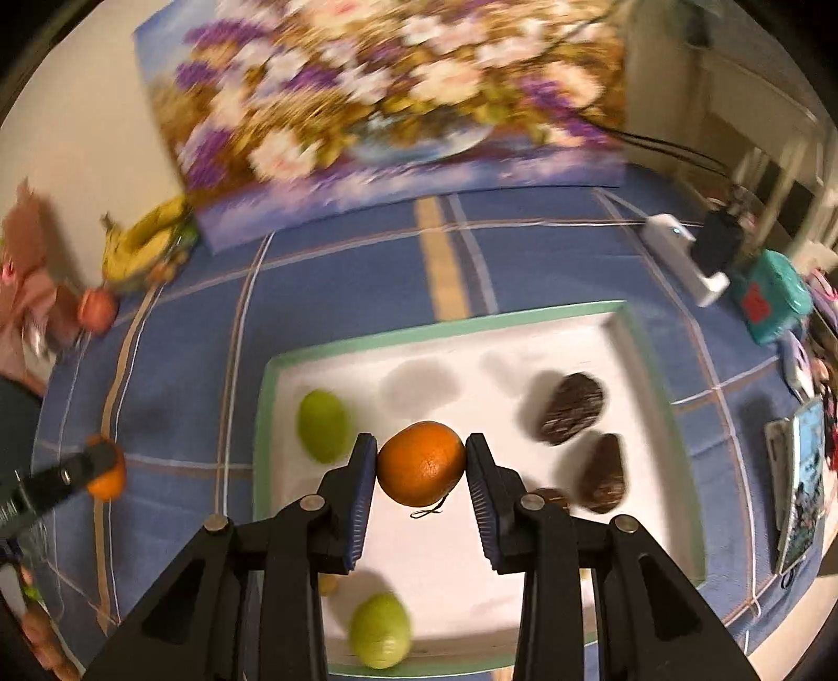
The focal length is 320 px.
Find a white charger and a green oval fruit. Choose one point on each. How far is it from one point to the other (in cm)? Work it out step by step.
White charger: pixel (664, 235), depth ≈ 25.7 cm
Green oval fruit: pixel (321, 415), depth ≈ 19.8 cm
Difference in the image plane ≈ 37.7 cm
Depth difference = 25.7 - 19.8 = 5.9 cm
Total distance = √(difference in the image plane² + depth difference²) = √(37.7² + 5.9²) = 38.2 cm
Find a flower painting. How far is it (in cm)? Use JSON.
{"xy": [292, 112], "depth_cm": 25.7}
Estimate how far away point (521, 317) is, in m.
0.229
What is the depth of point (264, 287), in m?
0.315
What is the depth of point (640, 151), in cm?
35.9
